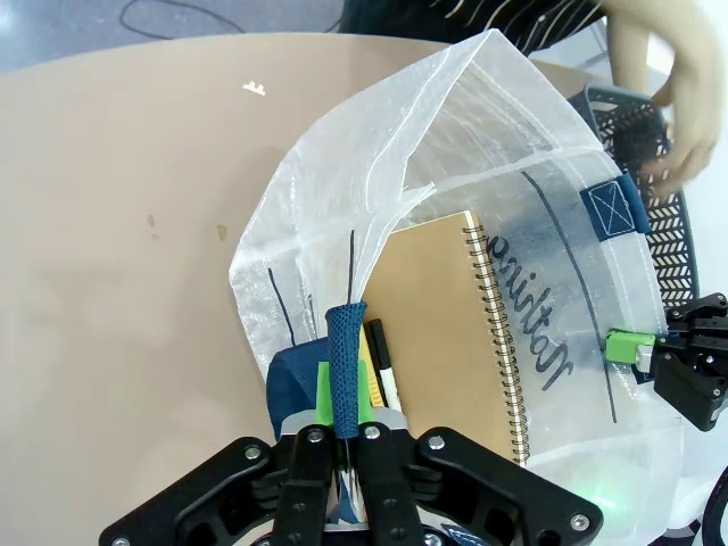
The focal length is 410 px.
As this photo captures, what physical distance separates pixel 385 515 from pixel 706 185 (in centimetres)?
121.7

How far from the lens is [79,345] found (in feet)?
0.901

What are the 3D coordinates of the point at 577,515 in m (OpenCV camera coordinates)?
(0.049, 0.052, 0.072)

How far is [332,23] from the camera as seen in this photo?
4.590ft

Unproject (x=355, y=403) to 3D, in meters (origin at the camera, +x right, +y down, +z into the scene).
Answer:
(0.000, 0.035, 0.115)

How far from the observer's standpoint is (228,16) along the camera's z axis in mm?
1227

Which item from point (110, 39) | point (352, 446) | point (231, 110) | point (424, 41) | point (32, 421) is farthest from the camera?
point (110, 39)

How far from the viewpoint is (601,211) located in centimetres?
23.6

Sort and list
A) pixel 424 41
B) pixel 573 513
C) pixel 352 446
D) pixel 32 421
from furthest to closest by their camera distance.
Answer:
pixel 424 41 → pixel 32 421 → pixel 352 446 → pixel 573 513

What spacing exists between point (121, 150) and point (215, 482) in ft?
1.011

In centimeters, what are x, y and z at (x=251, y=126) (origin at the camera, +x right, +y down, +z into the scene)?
(-9.3, -13.9, 34.6)

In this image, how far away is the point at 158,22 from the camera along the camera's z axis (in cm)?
112.3

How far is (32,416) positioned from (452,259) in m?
0.355

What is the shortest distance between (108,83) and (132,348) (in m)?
0.233

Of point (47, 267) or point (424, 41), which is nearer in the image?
point (47, 267)

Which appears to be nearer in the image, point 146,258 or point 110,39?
point 146,258

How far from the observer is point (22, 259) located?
10.11 inches

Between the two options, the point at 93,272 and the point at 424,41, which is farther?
the point at 424,41

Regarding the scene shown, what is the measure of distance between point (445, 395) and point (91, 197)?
324 mm

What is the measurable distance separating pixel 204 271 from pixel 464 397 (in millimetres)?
228

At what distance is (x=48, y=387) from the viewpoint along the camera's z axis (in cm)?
26.0

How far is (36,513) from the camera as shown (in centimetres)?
23.8

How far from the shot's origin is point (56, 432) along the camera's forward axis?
0.258 metres
